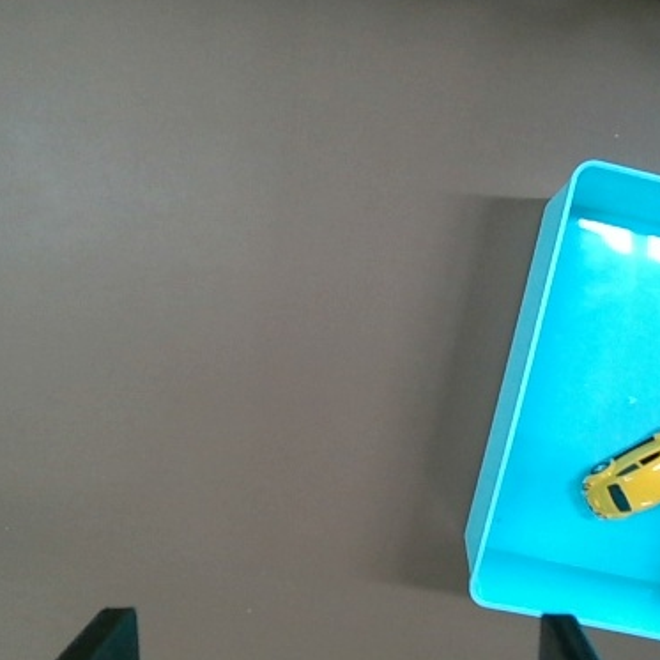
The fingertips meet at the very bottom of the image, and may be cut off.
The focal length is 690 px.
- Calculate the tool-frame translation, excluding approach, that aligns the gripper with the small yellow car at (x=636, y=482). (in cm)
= 21.5 right / 6.9 down
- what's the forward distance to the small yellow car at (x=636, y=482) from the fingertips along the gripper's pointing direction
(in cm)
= 38.5
